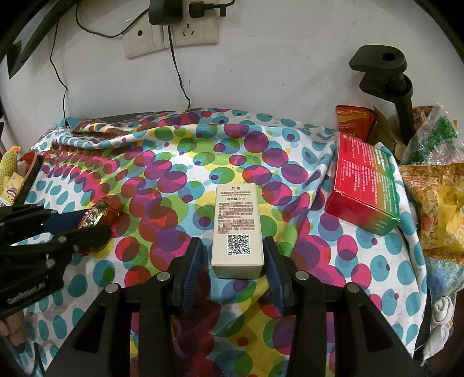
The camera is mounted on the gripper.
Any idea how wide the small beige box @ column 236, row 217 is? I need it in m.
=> 0.028
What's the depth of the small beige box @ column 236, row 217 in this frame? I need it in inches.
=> 4.3
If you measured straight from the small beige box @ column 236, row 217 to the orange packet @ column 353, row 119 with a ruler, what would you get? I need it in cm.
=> 26.0
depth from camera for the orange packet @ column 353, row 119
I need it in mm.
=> 215
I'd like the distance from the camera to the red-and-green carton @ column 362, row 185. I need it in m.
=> 0.127
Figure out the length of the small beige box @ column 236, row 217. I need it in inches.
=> 2.5
